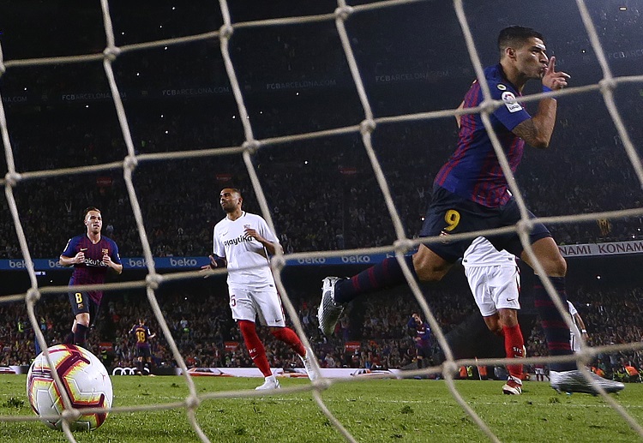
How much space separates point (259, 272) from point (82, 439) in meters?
3.19

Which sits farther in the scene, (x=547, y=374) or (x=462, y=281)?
(x=462, y=281)

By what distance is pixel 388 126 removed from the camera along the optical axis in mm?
20703

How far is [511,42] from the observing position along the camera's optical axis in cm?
355

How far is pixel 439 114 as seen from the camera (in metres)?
2.06

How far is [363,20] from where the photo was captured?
66.3 ft

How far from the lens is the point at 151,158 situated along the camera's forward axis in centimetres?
237

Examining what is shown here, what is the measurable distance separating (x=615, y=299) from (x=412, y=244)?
52.9ft

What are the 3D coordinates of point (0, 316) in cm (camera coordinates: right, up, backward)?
(-857, -254, -1780)

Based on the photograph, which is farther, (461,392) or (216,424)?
(461,392)

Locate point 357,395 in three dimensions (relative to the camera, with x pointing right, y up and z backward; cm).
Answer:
(31, -151, -578)

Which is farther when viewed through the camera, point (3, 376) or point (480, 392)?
point (3, 376)

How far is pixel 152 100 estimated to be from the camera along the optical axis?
2066cm

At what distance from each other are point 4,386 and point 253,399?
393cm

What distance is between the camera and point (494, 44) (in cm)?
1981

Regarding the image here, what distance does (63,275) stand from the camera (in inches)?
741

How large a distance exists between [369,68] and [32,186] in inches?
420

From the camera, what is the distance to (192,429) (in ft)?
10.9

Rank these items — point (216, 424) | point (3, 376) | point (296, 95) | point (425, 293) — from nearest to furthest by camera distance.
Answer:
point (216, 424) < point (3, 376) < point (425, 293) < point (296, 95)

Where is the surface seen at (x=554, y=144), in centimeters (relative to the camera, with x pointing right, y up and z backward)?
(677, 225, -1941)

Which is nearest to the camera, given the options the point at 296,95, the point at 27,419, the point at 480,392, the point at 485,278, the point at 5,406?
the point at 27,419

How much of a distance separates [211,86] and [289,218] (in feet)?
15.8

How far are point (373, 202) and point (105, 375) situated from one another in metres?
16.0
